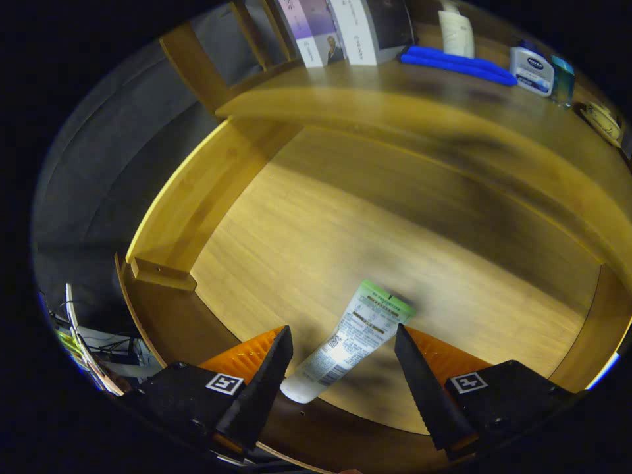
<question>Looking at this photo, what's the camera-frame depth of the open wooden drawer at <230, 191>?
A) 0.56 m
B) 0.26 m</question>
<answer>B) 0.26 m</answer>
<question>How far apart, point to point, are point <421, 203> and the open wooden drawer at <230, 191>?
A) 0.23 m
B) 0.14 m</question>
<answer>A) 0.23 m</answer>
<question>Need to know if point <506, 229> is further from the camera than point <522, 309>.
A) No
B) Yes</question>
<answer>B) Yes</answer>
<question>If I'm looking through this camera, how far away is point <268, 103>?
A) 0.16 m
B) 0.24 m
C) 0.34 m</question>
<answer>A) 0.16 m</answer>
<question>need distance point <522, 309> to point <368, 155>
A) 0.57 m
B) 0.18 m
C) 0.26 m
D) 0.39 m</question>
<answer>C) 0.26 m</answer>
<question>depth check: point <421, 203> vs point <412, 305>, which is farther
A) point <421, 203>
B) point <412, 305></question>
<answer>A) point <421, 203></answer>
